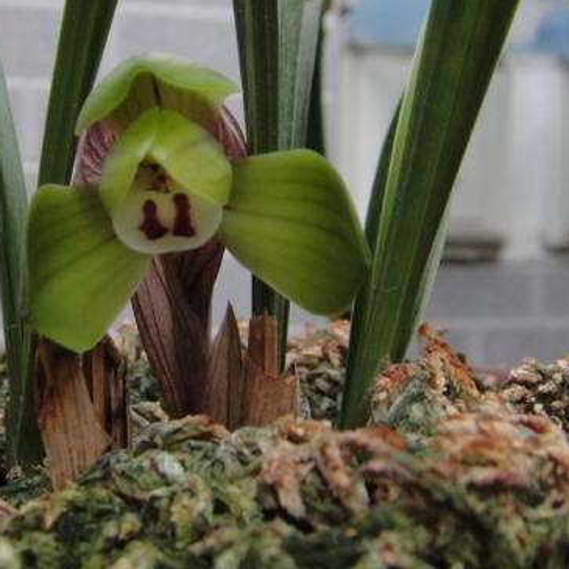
### I'd like the real length of the green orchid flower near (184, 208), please. In centimetres, please.
approx. 4.4 centimeters

